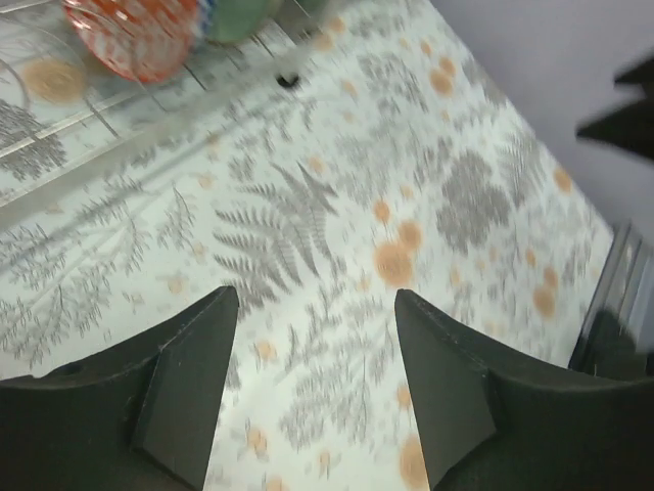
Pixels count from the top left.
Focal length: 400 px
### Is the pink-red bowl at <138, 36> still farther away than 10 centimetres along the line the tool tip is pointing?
yes

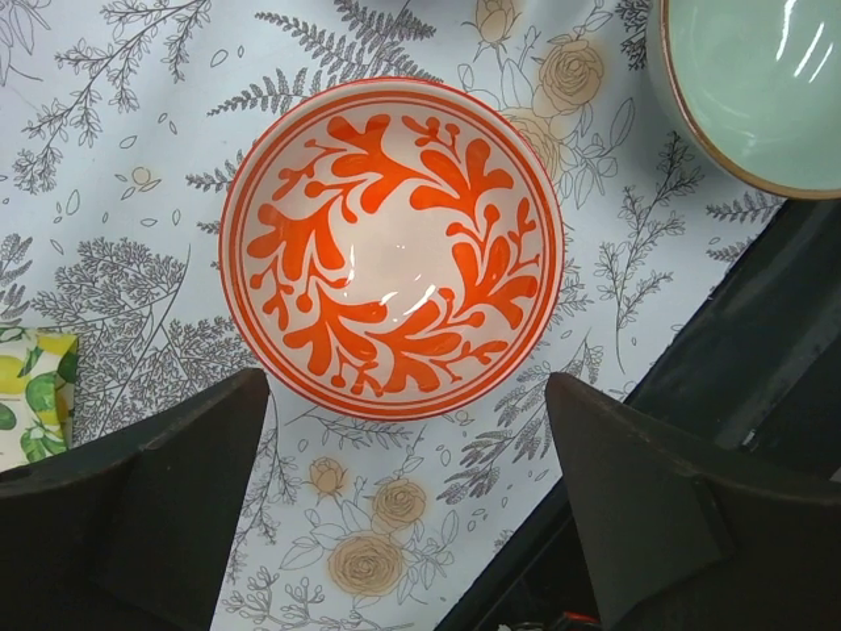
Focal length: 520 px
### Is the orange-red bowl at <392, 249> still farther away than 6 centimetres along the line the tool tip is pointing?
yes

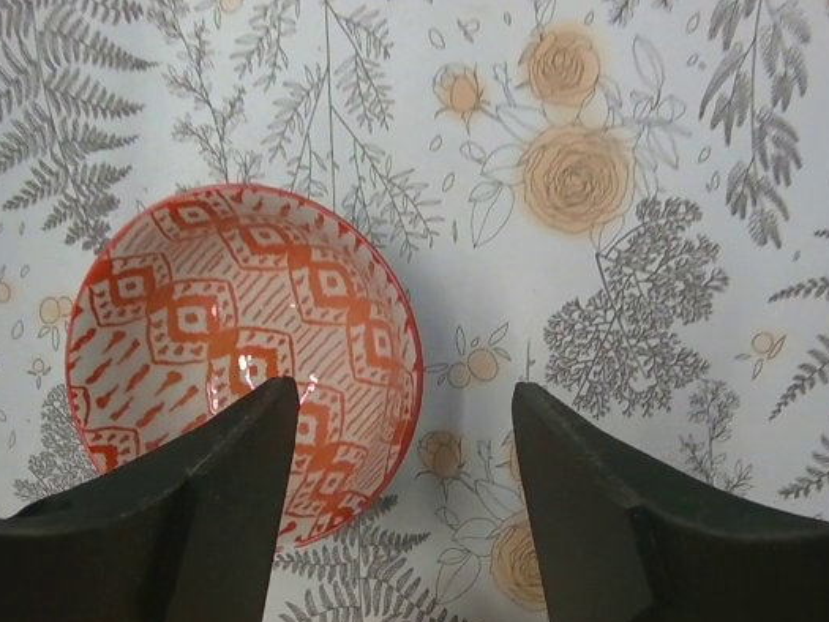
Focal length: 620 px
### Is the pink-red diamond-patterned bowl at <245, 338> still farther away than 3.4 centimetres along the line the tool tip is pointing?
yes

